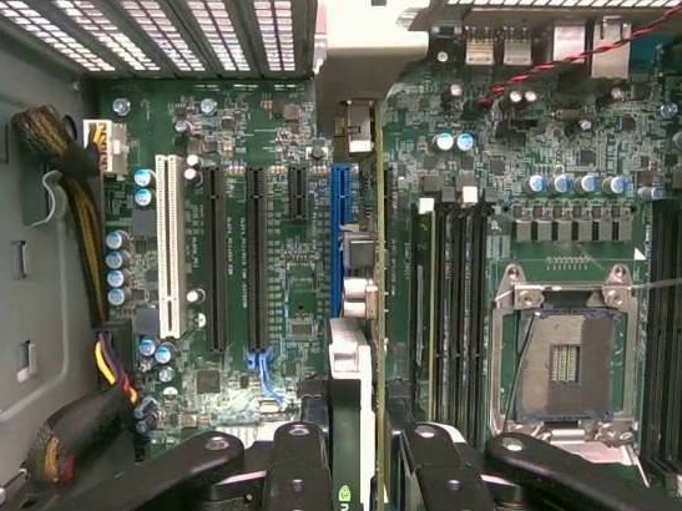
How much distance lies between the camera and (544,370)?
10.07 inches

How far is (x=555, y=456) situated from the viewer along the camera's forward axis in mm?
97

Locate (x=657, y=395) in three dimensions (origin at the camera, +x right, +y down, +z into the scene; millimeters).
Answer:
(166, 73, 262)

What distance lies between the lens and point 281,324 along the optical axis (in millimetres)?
246

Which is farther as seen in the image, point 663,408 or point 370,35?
point 663,408

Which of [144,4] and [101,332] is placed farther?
[101,332]

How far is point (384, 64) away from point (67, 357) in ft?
0.617

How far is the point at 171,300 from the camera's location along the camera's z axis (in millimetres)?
227

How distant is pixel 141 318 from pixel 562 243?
0.213m

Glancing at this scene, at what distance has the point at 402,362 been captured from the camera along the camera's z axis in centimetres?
25.1

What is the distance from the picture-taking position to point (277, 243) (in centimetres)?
24.2

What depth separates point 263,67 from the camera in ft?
0.709

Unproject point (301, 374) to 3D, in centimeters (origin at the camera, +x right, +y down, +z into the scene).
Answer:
(-2.0, 6.0, 24.9)

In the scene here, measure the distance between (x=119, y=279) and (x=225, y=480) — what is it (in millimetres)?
163

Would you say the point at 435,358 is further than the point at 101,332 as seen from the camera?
Yes

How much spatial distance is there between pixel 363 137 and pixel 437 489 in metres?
0.092

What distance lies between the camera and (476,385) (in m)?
0.254
